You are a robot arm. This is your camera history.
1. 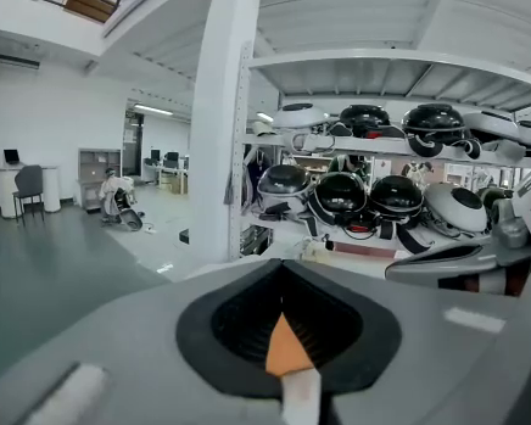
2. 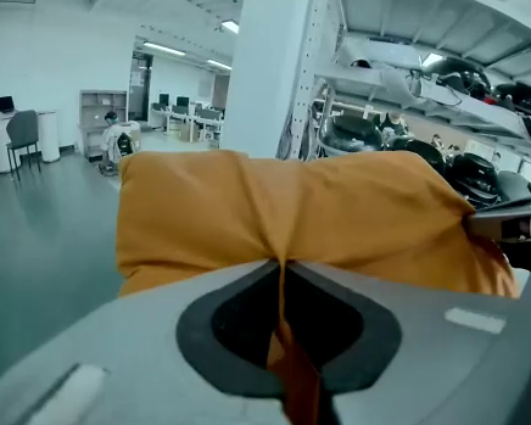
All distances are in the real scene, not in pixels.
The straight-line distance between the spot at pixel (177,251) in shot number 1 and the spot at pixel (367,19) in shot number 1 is 3.640 m.
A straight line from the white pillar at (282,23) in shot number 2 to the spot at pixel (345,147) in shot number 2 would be 0.488 m long.
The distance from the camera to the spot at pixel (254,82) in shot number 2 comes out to 0.513 m.
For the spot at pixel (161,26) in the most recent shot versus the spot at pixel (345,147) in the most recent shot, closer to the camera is the spot at pixel (345,147) in the most recent shot.
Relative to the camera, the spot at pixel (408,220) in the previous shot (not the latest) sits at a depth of 0.765 m.
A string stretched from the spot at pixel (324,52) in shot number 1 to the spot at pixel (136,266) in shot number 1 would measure 2.254 m.
